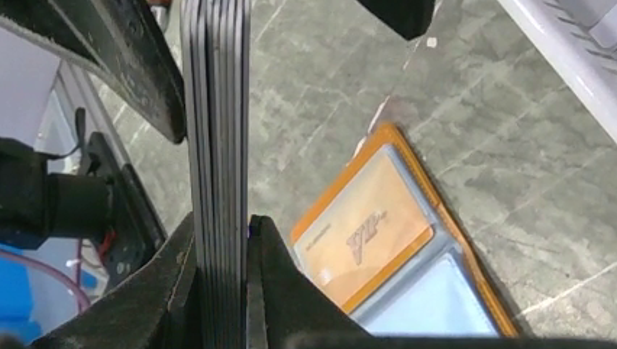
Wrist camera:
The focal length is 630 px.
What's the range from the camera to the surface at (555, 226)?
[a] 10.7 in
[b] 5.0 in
a
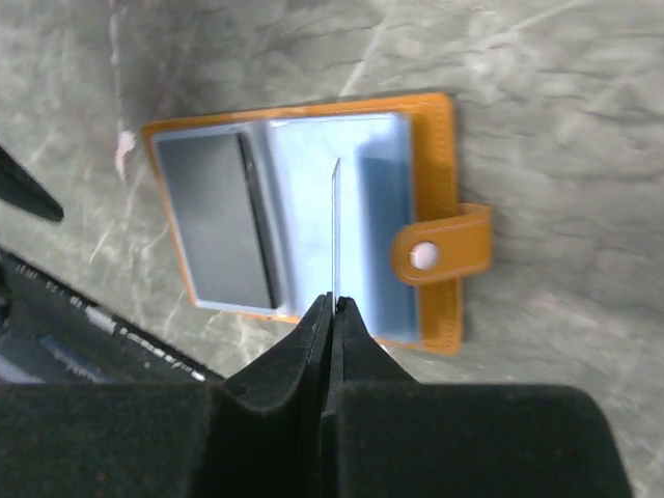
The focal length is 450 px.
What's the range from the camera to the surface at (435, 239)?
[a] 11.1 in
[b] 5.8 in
b
